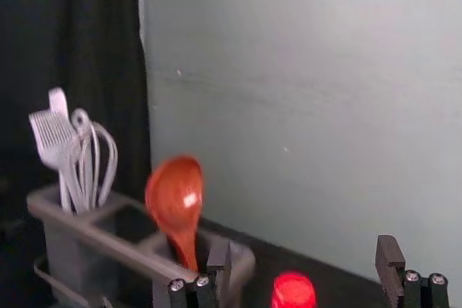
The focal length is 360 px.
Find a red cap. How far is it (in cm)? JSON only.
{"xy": [293, 299], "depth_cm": 25.1}
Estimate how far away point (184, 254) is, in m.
0.306
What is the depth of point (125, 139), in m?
1.009
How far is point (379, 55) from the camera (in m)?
0.738
